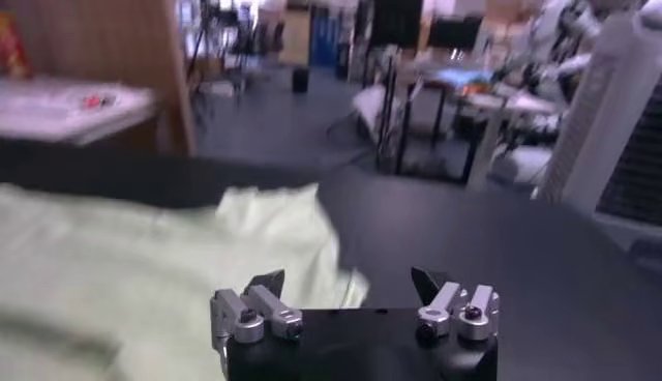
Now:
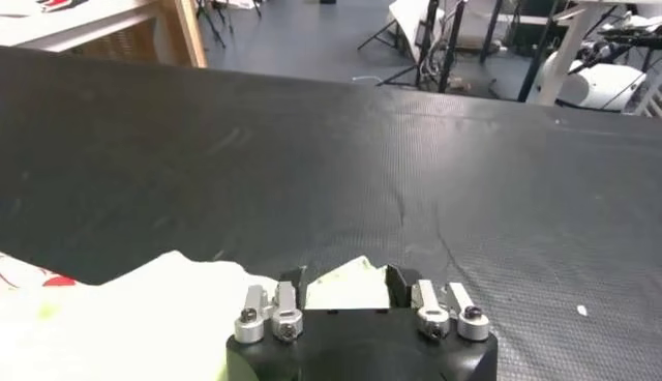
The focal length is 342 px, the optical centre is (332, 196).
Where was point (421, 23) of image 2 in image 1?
[377, 115]
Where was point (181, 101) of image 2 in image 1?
[201, 184]
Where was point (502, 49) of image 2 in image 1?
[449, 132]
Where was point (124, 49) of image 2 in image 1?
[131, 138]
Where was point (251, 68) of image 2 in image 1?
[230, 149]
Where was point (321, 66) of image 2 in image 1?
[293, 147]
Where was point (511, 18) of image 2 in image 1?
[455, 109]
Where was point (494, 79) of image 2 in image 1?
[445, 158]
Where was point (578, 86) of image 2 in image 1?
[511, 165]
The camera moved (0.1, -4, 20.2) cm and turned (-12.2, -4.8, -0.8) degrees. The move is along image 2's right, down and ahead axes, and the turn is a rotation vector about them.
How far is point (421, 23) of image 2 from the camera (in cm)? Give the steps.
Same point in image 1: (377, 115)
Lens distortion: small
With the camera's turn undone = (377, 115) rotated by (12.2, 4.8, 0.8) degrees = (413, 32)
Disparity in y = 32 − 23 = 9 px, too small to triangulate
Depth by eye ≈ 289.4 cm
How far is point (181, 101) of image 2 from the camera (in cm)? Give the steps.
Same point in image 1: (201, 184)
Lens distortion: small
With the camera's turn undone = (201, 184) rotated by (12.2, 4.8, 0.8) degrees = (230, 109)
Disparity in x = 230 − 181 = 49 px
Pixels from centre = 230 − 332 = -102 px
Depth = (focal length × move right − pixels from centre × move ahead) ÷ disparity = (342 × 0.1 − (-102) × 20.2) ÷ 49 = (34.2 − (-2060.4)) ÷ 49 = 2094.6 ÷ 49 = 42.7 cm
